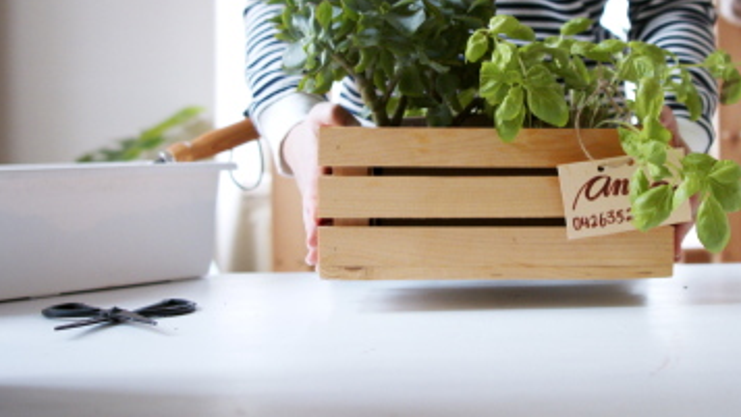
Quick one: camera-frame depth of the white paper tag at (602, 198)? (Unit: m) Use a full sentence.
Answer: The camera sees the white paper tag at (602, 198) at a depth of 1.076 m.
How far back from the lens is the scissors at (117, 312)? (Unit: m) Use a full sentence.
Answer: In camera coordinates, the scissors at (117, 312) have a depth of 1.021 m.
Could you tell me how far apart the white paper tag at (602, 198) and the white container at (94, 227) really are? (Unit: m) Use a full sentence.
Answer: The straight-line distance between the white paper tag at (602, 198) and the white container at (94, 227) is 0.450 m.
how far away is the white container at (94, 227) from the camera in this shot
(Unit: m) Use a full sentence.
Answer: The scene depth at the white container at (94, 227) is 1.175 m.
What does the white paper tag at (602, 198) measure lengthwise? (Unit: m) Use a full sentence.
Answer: At its longest, the white paper tag at (602, 198) measures roughly 0.107 m.
